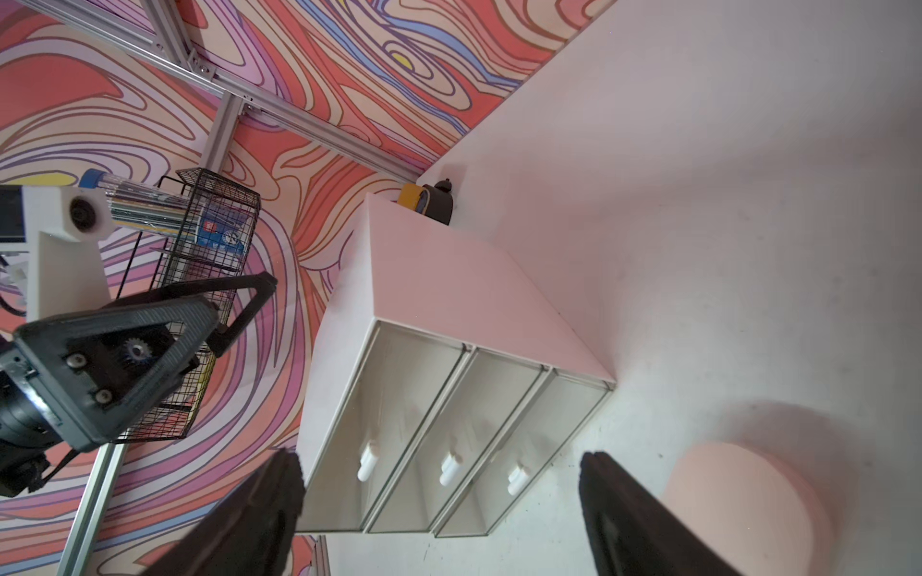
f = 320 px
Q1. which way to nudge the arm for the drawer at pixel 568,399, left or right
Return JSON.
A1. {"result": "right"}

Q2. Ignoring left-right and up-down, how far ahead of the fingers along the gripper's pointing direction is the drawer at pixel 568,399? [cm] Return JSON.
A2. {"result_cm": 7.5}

